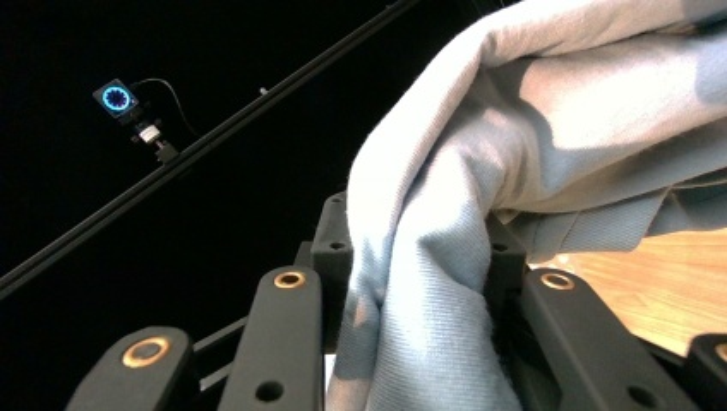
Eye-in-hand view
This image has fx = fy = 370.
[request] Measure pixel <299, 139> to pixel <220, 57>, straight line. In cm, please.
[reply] Close to 29.0 centimetres.
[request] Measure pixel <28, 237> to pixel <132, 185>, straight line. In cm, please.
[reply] Close to 25.6 centimetres.
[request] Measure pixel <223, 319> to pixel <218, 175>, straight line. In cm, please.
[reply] Close to 40.6 centimetres.
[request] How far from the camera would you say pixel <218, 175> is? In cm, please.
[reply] It's about 98.2 centimetres away.
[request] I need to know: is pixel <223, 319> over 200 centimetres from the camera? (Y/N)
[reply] N
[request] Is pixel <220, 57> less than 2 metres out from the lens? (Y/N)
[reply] Y
